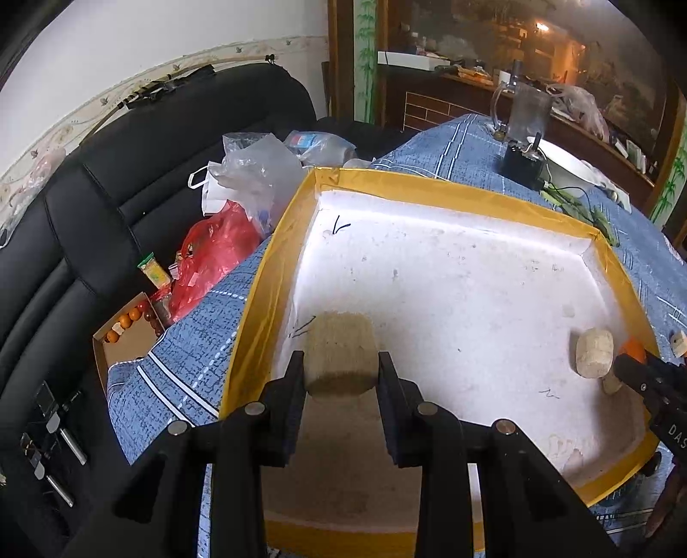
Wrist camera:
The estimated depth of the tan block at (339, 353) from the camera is 10cm.
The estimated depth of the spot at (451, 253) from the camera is 20cm.
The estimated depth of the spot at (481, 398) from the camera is 13cm.
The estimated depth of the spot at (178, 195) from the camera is 62cm.
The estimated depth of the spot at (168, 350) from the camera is 16cm.
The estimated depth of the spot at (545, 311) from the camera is 16cm.
